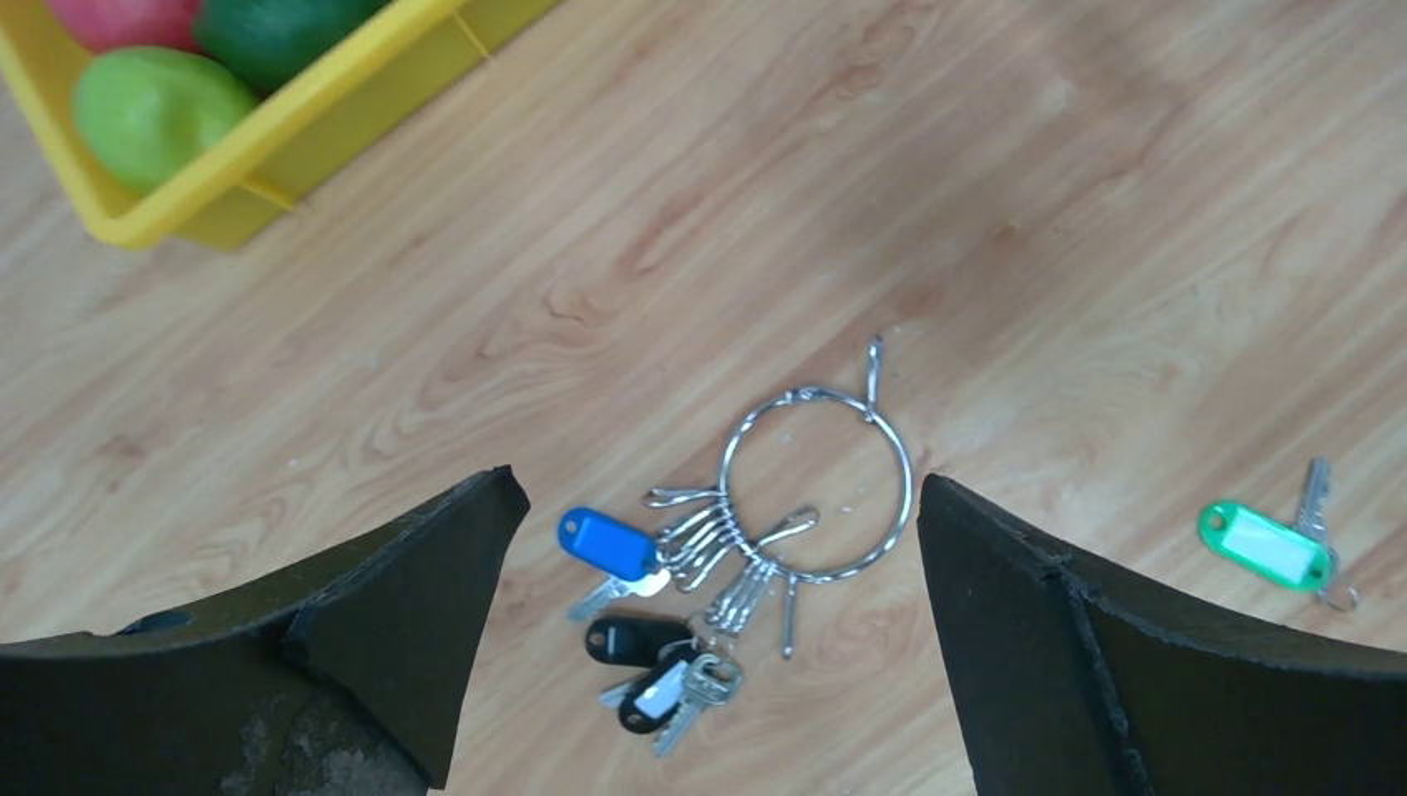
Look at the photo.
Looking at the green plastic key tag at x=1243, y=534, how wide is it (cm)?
Approx. 2.2 cm.

